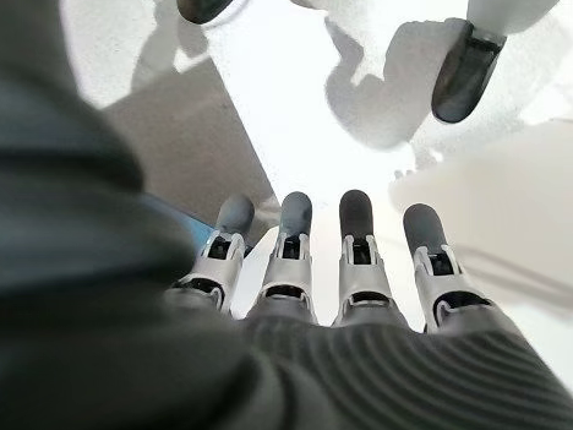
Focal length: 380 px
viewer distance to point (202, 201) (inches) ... 24.4
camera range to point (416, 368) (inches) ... 2.5
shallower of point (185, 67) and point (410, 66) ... point (410, 66)
